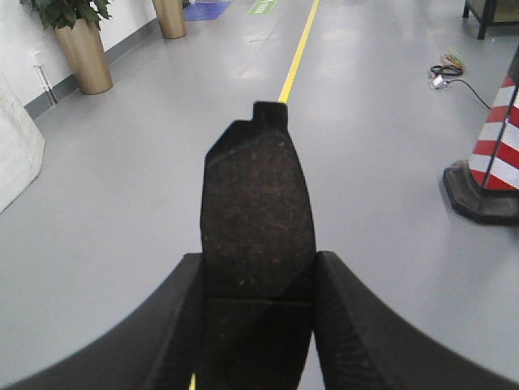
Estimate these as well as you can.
the potted plant at [75, 19] camera depth:
2.68 metres
the tan cylindrical bin at [82, 45]_width:
0.26 metres
the tan cylindrical bin at [82, 45] z distance from camera:
2.83 metres
